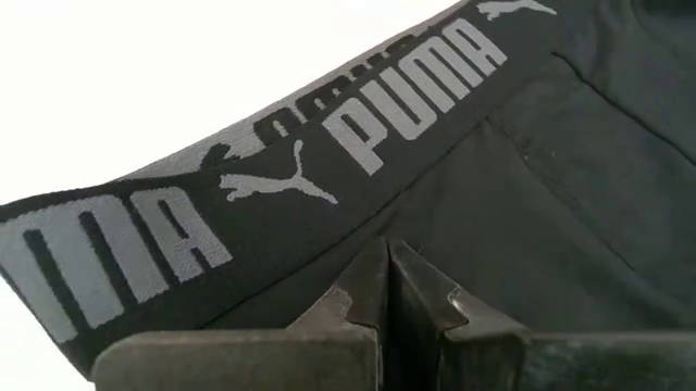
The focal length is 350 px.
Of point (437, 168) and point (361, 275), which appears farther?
point (437, 168)

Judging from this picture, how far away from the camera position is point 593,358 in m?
0.035

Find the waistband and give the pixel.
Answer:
(359, 114)

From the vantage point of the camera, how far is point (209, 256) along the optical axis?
0.340 ft

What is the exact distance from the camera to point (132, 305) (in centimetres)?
9.4

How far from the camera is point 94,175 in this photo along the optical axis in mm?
103

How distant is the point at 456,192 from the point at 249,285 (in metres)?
0.083

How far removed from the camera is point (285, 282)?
10.9 centimetres

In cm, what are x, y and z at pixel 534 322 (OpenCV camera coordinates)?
(6.6, 4.5, 12.6)

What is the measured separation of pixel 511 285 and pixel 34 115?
16.7 cm

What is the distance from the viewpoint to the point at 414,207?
13.1 centimetres

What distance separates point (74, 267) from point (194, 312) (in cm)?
3.3

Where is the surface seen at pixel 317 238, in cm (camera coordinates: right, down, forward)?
(-1.1, 1.3, 11.5)

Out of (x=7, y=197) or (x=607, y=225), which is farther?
(x=607, y=225)

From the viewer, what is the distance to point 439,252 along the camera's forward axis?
129mm

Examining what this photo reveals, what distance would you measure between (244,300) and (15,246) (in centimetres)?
6.1

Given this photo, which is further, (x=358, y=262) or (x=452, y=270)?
(x=452, y=270)

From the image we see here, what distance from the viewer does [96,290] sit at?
3.67 inches
